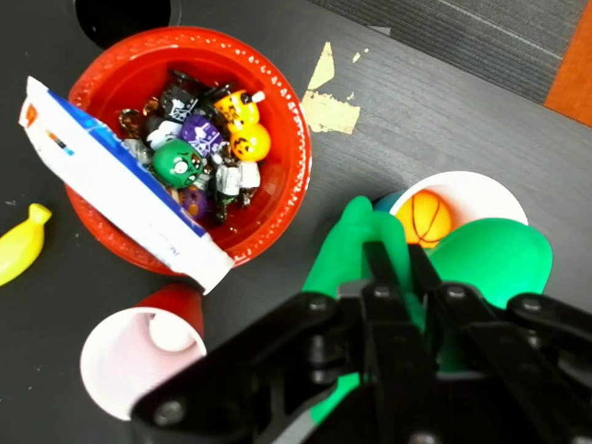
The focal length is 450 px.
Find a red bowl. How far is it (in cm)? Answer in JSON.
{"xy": [298, 155], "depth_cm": 33.3}
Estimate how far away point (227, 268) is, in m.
0.31
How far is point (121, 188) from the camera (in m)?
0.30
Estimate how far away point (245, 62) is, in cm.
32.0
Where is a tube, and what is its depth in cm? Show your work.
Position in the image: (117, 185)
Endpoints: (25, 100), (223, 277)
Size in pixels = sqrt((223 - 25)^2 + (277 - 100)^2) = 266 px
True size: about 17.6 cm
Depth = focal length * true size / size in pixels = 450 * 17.6 / 266 = 29.8 cm
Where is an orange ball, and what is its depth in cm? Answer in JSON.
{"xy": [424, 216], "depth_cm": 34.5}
